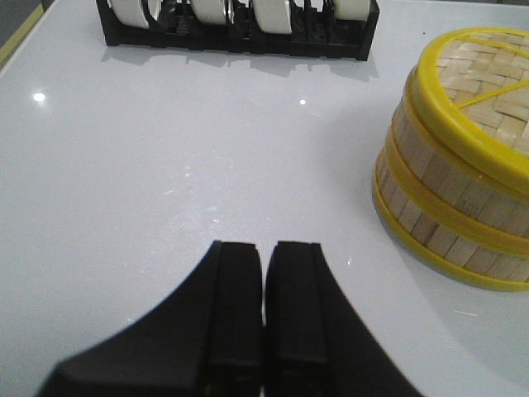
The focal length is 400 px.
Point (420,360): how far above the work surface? about 0.0 inches
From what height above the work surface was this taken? about 13.1 inches
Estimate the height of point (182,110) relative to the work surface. about 0.0 inches
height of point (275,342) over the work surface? about 10.1 inches
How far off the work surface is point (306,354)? about 10.2 inches
